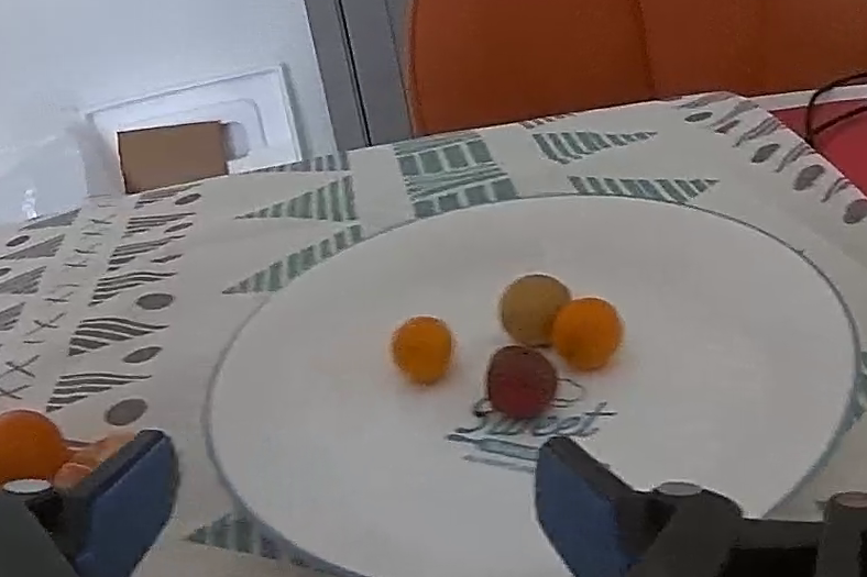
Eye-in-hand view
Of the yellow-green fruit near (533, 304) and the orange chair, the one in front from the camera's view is the yellow-green fruit.
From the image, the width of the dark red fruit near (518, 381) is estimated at two centimetres.
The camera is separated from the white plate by twenty-seven centimetres.
